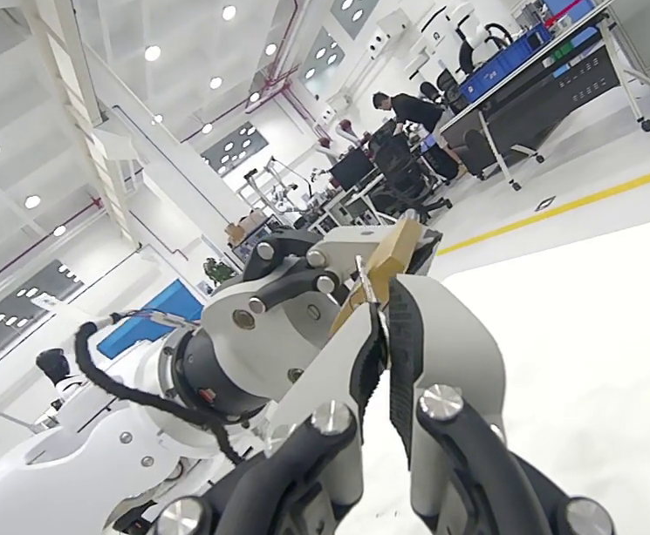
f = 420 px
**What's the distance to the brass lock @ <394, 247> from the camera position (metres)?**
0.146 metres

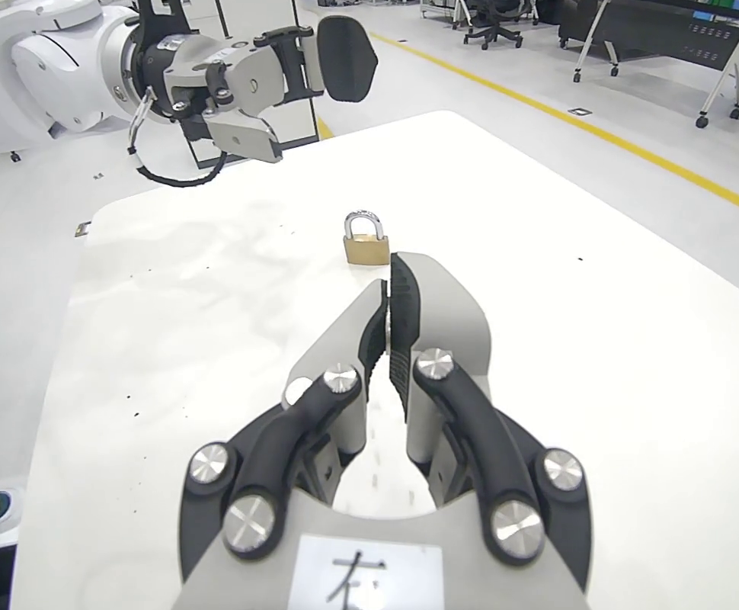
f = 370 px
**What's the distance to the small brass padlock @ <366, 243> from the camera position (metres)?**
0.358 metres

